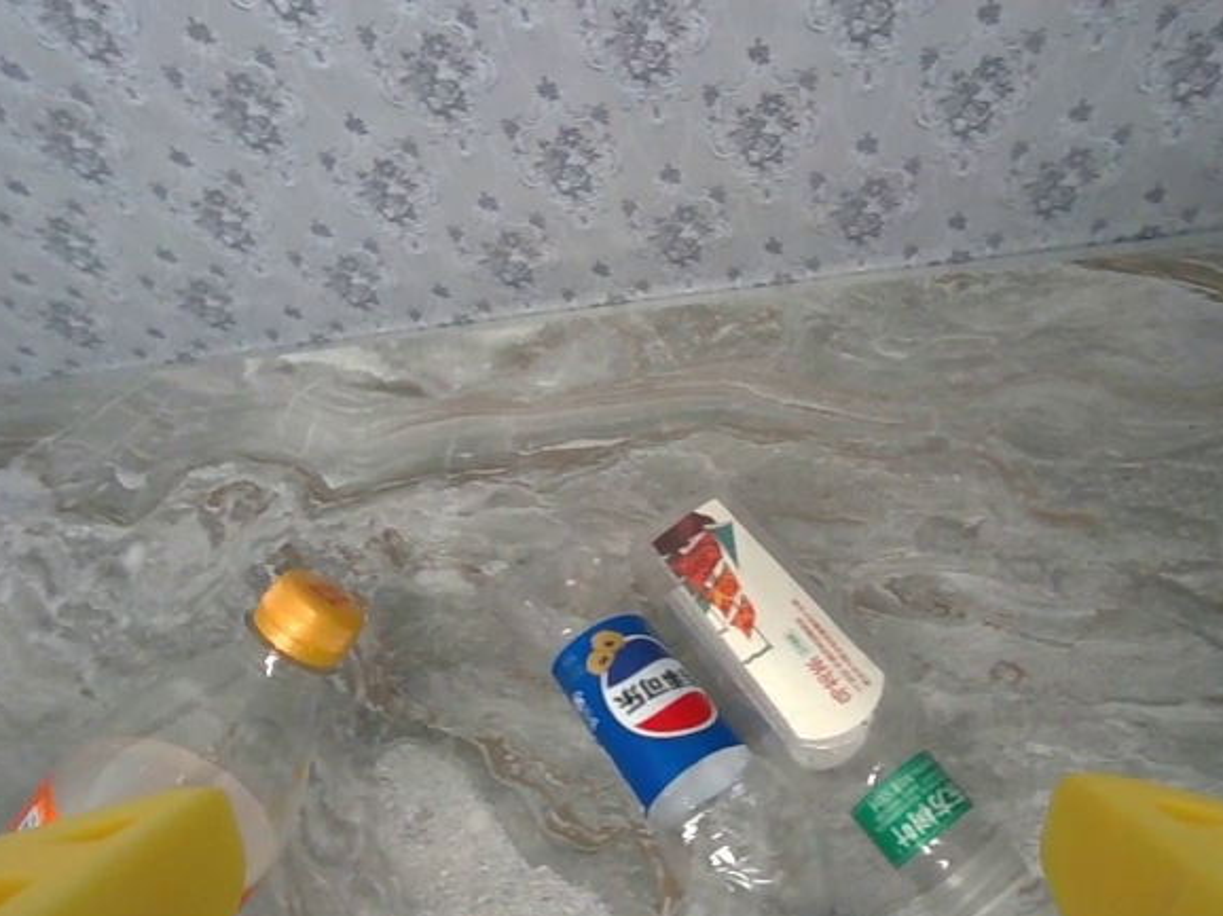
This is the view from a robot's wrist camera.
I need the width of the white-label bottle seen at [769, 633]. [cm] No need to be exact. approx. 5 cm
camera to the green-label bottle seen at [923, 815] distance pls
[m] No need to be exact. approx. 0.31 m
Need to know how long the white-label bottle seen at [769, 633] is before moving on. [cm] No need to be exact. approx. 12 cm
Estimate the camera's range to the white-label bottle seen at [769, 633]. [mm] approx. 344 mm
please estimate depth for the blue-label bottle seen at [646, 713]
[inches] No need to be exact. approx. 13 in
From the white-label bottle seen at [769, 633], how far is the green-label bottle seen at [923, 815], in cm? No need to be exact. approx. 9 cm
